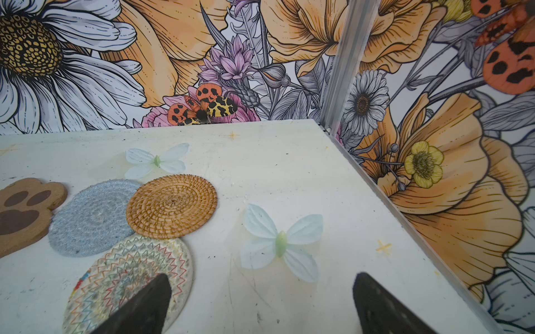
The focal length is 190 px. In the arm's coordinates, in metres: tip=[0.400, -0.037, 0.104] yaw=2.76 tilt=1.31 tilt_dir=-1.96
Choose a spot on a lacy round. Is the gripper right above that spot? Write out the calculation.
Lacy round: pixel (130, 277)
Where the gripper would land: (255, 332)
Error right in the picture ≈ -0.125 m
Error up in the picture ≈ 0.040 m
Picture right, in the arm's axes = (cos(yaw), sin(yaw)) = (cos(2.76), sin(2.76)) = (-0.928, 0.372)
Picture up, in the arm's axes = (-sin(yaw), cos(yaw)) = (-0.372, -0.928)
Move = error right × picture right + error up × picture up = -0.125 × (-0.928, 0.372) + 0.040 × (-0.372, -0.928) = (0.101, -0.084) m
New position = tip + move = (0.400, -0.037) + (0.101, -0.084) = (0.501, -0.121) m
Length of the move = √(0.101² + (-0.084)²) = 0.131 m
Lined up (within 0.02 m)? 0.131 ≥ 0.02, so no
